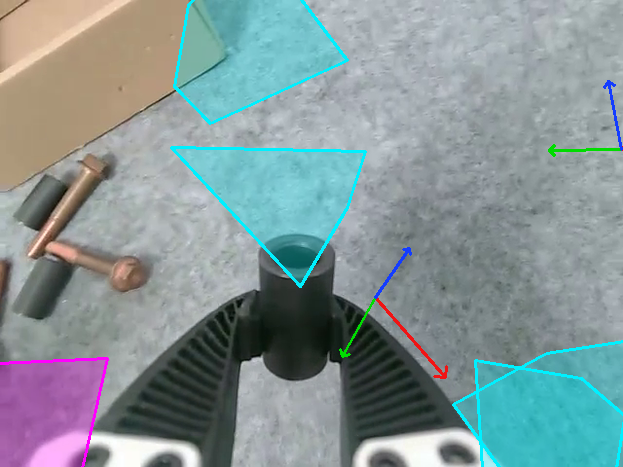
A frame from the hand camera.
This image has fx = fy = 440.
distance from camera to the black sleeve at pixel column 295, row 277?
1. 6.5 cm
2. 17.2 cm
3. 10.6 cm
3.
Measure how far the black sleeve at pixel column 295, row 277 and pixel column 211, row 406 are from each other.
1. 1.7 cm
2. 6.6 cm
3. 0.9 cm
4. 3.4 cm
4.
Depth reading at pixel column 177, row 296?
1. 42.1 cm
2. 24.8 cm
2.
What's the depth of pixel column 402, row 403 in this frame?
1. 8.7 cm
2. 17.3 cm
1.
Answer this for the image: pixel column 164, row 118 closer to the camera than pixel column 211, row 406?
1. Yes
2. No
2.
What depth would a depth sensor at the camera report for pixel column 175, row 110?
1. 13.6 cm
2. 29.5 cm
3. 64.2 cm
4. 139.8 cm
2.
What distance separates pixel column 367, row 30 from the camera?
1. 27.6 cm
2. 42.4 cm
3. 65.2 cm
1.
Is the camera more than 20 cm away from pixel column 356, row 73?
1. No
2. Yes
2.
